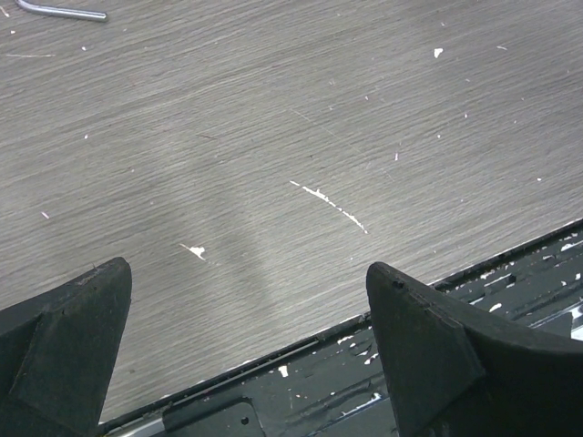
Q: So how far away from us is the spot at pixel (94, 258) in this picture (centimeters)?
A: Roughly 29.5 cm.
Q: Could you work out the distance between the spot at pixel (125, 270) and the spot at pixel (60, 304) (centimeters)?
A: I get 4.7 cm.
Q: whats closer to the camera the spot at pixel (129, 193) or the spot at pixel (125, 270)
A: The spot at pixel (125, 270) is nearer.
Q: What's the camera's distance to the spot at pixel (270, 233) (centimeters)?
A: 32.6 cm, roughly.
Q: distance the spot at pixel (479, 109) and the spot at pixel (270, 233)
I need it in centimeters.
A: They're about 22.4 cm apart.
Q: What's the distance from my viewpoint to the spot at pixel (479, 109) (centimeters)?
A: I'd estimate 37.4 cm.
Q: Calculate the distance from the spot at pixel (94, 258) to the spot at pixel (58, 162). I need it in centimeters.
A: I'd say 8.1 cm.
Q: How much distance separates the camera from the spot at pixel (60, 304) (centimeters)?
A: Approximately 9.2 cm.
